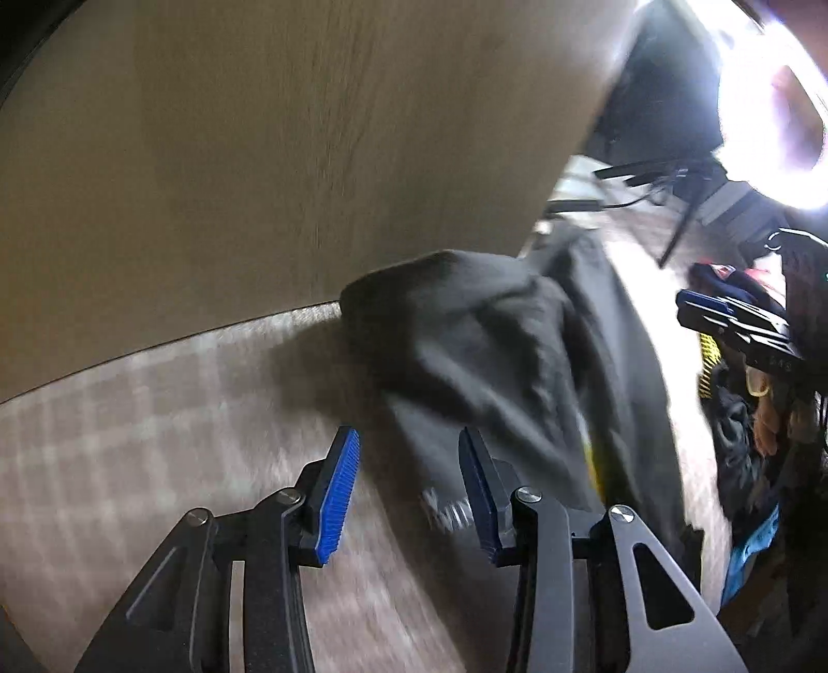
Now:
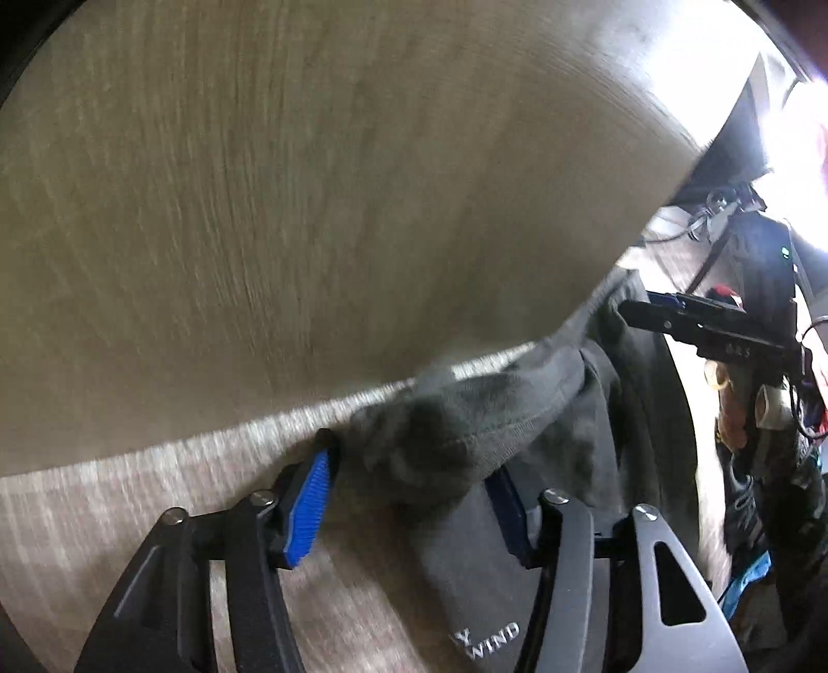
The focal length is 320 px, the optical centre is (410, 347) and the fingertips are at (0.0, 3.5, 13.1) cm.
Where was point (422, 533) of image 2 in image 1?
[396, 398]
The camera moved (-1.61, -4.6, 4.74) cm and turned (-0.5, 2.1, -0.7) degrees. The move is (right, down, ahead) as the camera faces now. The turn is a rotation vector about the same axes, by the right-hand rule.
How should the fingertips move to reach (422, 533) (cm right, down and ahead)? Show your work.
Same point in image 1: (396, 398)
Lens distortion: too large to triangulate
Estimated depth ≈ 12.6 cm
Right of the camera ≈ 0.5 cm
Down from the camera ≈ 8.4 cm
From the fingertips = (right, down, depth) - fingertips = (0.5, 8.4, 12.6) - (0.0, 3.5, 13.1) = (0.5, 4.9, -0.5) cm
Is that point where the fingertips would close? no
